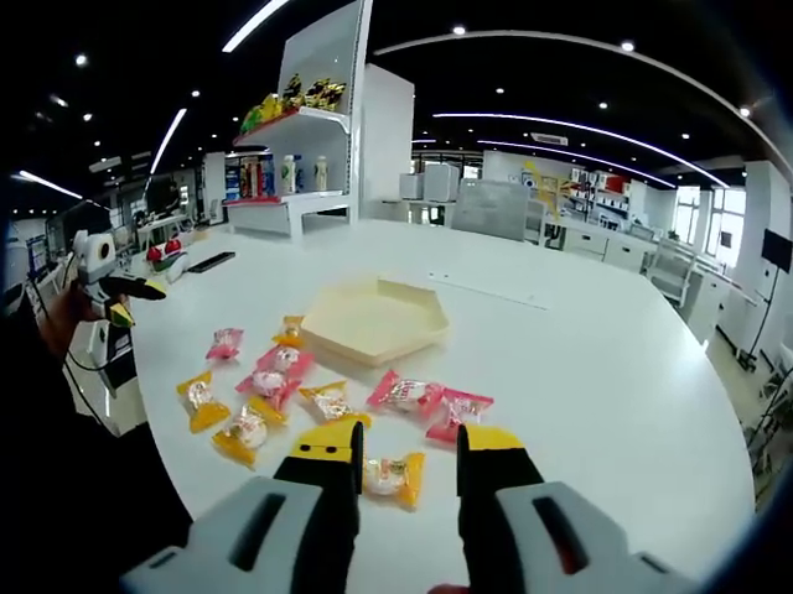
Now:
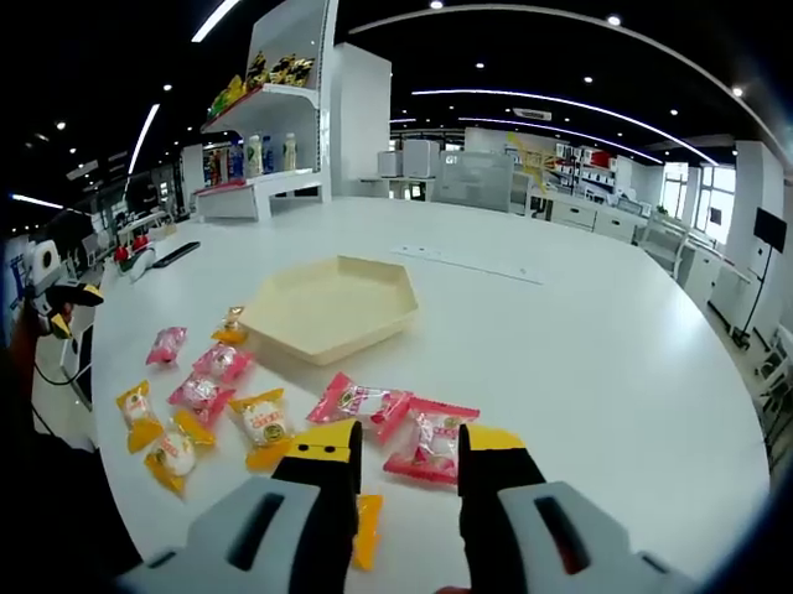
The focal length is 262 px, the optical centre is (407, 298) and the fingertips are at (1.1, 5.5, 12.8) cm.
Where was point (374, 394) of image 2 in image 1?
[419, 384]
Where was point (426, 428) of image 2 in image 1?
[457, 408]
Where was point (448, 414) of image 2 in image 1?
[471, 400]
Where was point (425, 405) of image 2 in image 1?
[454, 393]
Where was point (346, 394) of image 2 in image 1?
[397, 384]
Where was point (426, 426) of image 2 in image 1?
[456, 406]
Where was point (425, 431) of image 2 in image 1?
[456, 409]
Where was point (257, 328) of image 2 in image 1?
[319, 334]
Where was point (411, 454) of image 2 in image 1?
[446, 424]
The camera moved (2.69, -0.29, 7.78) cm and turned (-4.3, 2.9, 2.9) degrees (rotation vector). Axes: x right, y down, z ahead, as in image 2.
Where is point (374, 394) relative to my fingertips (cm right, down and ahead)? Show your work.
Match in image 1: (419, 384)
Lens distortion: too large to triangulate
Depth by eye ≈ 18.0 cm
Right of the camera ≈ -2.3 cm
Down from the camera ≈ 7.0 cm
Offset = (right, down, depth) − fingertips = (-2.3, 7.0, 18.0) − (1.1, 5.5, 12.8) = (-3.4, 1.5, 5.2) cm
If I closed now, would that point be between the fingertips? no
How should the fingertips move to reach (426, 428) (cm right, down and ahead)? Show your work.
Match in image 1: (457, 408)
Lens distortion: small
Without the rotation = (457, 408) rotated by (4.3, -2.9, -2.9) degrees = (447, 382)
Parallax in y = 382 − 428 = -46 px
Pixels from centre = 382 − 298 = 84 px
Depth = (focal length × move down − pixels from centre × move ahead) ÷ parallax = (262 × (-0.29) − 84 × 7.78) ÷ (-46) = (-75.98 − 653.52) ÷ (-46) = -729.5 ÷ (-46) = 15.9 cm
Right of the camera ≈ 1.3 cm
Down from the camera ≈ 8.7 cm
Offset = (right, down, depth) − fingertips = (1.3, 8.7, 15.9) − (1.1, 5.5, 12.8) = (0.2, 3.2, 3.1) cm
If I closed now, would that point be between the fingertips? no
